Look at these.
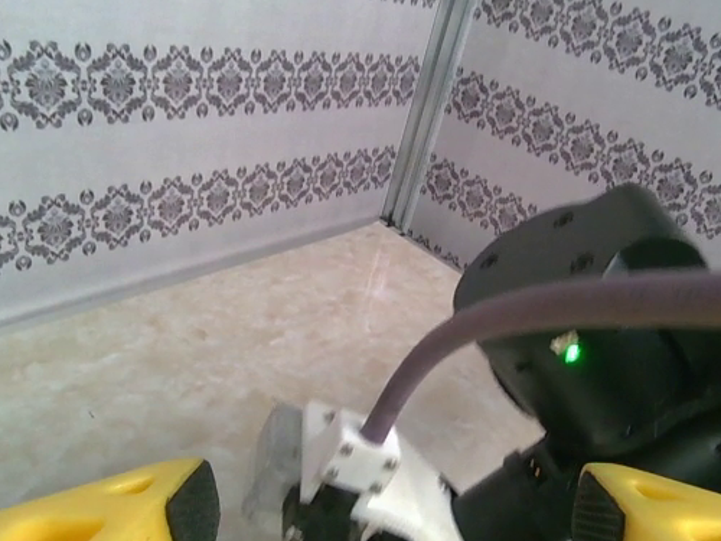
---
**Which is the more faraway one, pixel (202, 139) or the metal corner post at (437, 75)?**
The metal corner post at (437, 75).

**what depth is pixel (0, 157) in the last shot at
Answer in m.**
0.475 m.

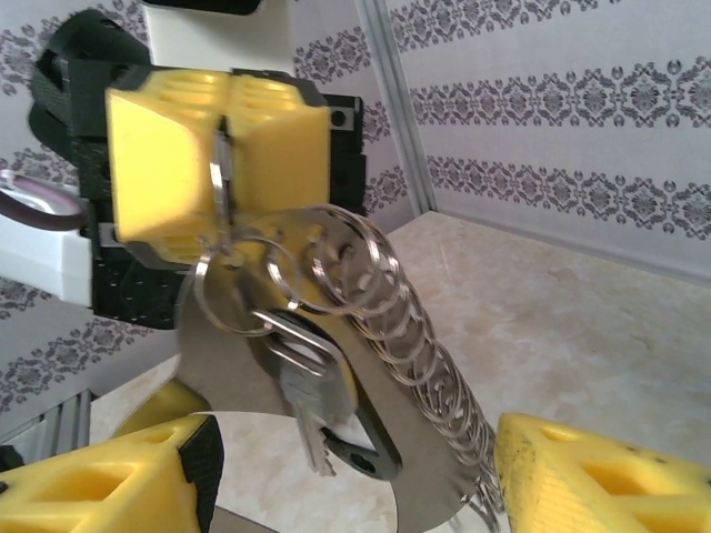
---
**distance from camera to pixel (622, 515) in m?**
0.056 m.

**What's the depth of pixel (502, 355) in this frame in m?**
0.500 m.

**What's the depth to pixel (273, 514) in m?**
0.418 m.

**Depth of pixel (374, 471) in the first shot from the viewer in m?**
0.163 m.

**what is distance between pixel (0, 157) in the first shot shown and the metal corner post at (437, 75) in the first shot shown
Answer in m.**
0.561 m.

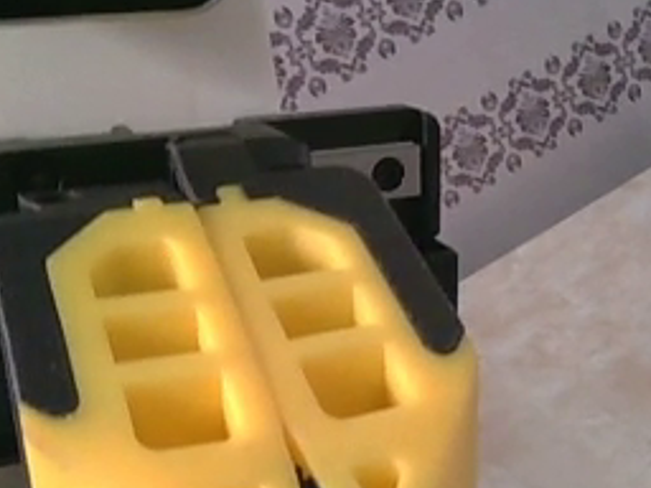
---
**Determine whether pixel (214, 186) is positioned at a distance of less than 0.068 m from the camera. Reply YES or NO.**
NO.

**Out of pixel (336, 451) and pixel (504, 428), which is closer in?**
Pixel (336, 451).

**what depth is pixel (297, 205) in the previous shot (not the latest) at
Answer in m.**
0.099 m.

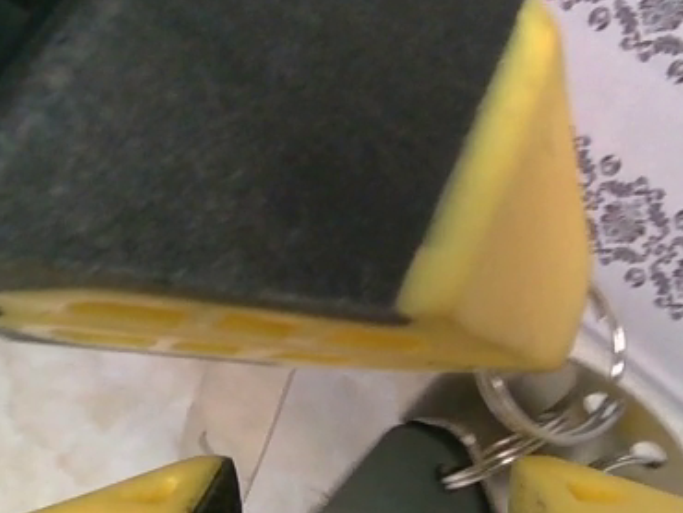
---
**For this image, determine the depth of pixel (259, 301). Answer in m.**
0.051 m.

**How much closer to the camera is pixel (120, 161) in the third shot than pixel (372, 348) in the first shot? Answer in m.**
0.461 m.

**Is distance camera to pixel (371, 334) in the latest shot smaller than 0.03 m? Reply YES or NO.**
NO.

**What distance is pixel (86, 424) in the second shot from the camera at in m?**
0.647 m.

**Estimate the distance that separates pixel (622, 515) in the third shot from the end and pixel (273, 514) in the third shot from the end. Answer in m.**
0.431 m.

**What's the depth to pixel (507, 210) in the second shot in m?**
0.762 m.

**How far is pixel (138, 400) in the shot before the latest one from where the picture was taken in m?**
0.103 m.

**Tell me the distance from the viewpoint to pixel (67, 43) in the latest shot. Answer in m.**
0.049 m.

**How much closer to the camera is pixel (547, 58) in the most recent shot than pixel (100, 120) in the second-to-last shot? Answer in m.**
0.085 m.

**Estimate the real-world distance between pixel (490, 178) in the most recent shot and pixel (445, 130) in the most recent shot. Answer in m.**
0.006 m.

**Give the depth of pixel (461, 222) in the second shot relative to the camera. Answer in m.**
0.819 m.

